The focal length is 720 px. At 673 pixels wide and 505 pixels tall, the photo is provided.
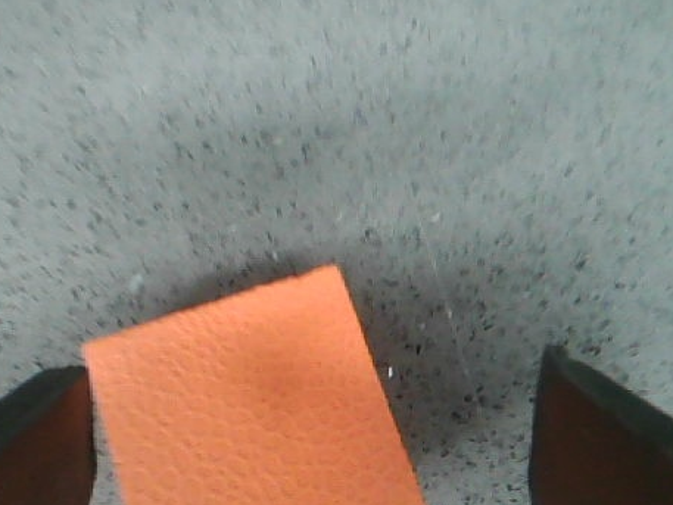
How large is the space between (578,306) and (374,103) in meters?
0.096

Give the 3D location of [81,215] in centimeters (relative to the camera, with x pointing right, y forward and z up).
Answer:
(-7.9, 22.3, 1.1)

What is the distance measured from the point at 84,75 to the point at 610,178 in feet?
0.594

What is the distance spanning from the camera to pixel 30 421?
8.9cm

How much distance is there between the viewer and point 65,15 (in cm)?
23.9

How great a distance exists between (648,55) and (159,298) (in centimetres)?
19.5

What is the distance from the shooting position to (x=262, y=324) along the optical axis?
163 millimetres

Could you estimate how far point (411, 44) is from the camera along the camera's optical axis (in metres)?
0.256

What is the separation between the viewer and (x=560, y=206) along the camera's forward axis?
0.816ft

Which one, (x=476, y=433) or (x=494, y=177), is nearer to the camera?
(x=476, y=433)

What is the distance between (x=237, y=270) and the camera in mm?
226

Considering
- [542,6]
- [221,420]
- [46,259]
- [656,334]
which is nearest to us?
[221,420]

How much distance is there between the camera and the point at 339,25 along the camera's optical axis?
0.831 ft

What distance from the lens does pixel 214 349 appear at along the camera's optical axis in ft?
0.523

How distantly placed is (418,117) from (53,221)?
0.125 meters

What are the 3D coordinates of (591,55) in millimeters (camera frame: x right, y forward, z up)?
(92, 266, 71)

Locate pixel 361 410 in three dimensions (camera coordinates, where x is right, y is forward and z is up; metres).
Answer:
(0.005, 0.160, -0.035)

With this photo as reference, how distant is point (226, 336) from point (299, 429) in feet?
0.085

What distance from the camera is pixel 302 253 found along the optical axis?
0.757 feet

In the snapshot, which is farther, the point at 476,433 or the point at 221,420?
the point at 476,433

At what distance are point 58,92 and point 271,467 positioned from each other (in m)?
0.146

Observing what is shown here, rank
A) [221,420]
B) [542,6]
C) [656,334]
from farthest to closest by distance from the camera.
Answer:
[542,6]
[656,334]
[221,420]

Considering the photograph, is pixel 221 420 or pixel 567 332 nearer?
pixel 221 420
